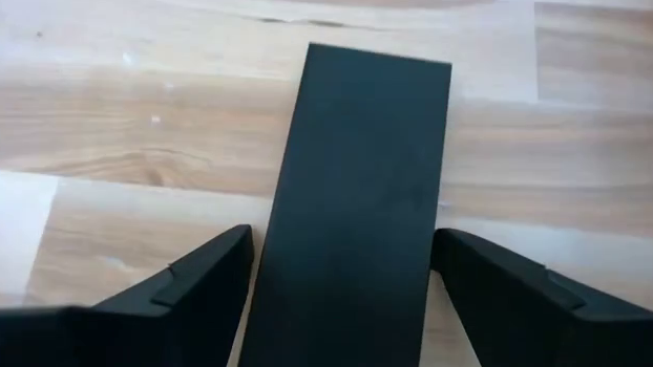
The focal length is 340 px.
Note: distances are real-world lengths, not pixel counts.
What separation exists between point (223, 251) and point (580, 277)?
4.14 inches

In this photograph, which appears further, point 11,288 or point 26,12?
point 26,12

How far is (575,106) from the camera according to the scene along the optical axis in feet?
0.385

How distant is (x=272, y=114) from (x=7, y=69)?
10.7cm

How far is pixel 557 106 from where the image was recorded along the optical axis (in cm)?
11.8

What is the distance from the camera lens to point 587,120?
0.116m

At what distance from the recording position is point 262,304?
93mm

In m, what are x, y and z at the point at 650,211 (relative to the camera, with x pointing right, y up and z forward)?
(0.102, -0.009, 0.108)

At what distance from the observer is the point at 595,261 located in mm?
105

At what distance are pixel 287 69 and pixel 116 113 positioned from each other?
0.214 feet

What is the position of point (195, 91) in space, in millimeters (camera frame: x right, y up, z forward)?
(-48, 34, 125)

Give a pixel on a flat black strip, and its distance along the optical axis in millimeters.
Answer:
[345, 203], 99 millimeters

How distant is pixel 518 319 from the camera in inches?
2.76

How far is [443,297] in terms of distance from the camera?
0.338 ft

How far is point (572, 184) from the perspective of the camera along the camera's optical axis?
0.365 ft

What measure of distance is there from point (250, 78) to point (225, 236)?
6.4cm

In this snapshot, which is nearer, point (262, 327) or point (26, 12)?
point (262, 327)

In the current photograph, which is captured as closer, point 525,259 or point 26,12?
point 525,259
